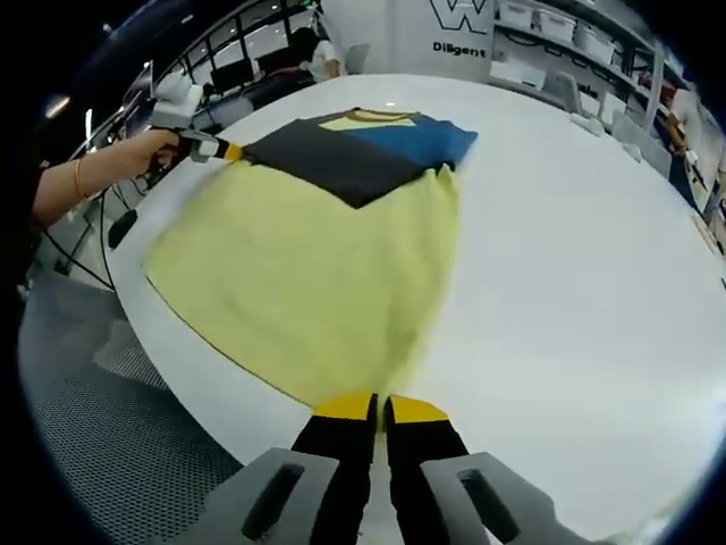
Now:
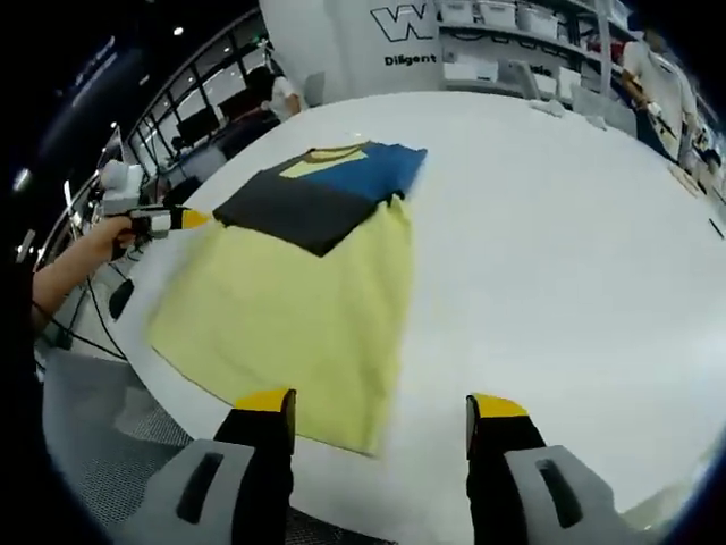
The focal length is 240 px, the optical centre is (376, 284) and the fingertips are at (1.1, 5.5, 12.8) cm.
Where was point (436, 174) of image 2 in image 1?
[484, 157]
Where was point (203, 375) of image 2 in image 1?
[197, 315]
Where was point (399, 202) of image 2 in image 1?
[449, 172]
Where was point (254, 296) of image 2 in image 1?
[272, 236]
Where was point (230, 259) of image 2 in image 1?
[254, 198]
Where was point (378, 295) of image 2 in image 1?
[417, 259]
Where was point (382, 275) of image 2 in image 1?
[422, 238]
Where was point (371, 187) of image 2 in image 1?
[419, 153]
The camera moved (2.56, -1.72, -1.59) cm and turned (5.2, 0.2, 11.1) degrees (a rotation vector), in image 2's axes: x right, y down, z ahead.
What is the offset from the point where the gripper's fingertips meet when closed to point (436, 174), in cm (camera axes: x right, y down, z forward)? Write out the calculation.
In image 1: (484, 157)
Lens distortion: too large to triangulate
Depth by eye ≈ 28.3 cm
Right of the camera ≈ 7.9 cm
Down from the camera ≈ -14.4 cm
From the fingertips = (right, down, depth) - fingertips = (7.9, -14.4, 28.3) - (1.1, 5.5, 12.8) = (6.8, -19.9, 15.5) cm
If I closed now, would that point be between the fingertips? no
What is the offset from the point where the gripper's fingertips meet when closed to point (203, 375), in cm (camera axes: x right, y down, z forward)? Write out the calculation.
In image 1: (197, 315)
Lens distortion: too large to triangulate
Depth by eye ≈ 16.8 cm
Right of the camera ≈ -16.0 cm
Down from the camera ≈ 8.5 cm
From the fingertips = (right, down, depth) - fingertips = (-16.0, 8.5, 16.8) - (1.1, 5.5, 12.8) = (-17.1, 3.0, 4.0) cm
If I closed now, would that point be between the fingertips? no
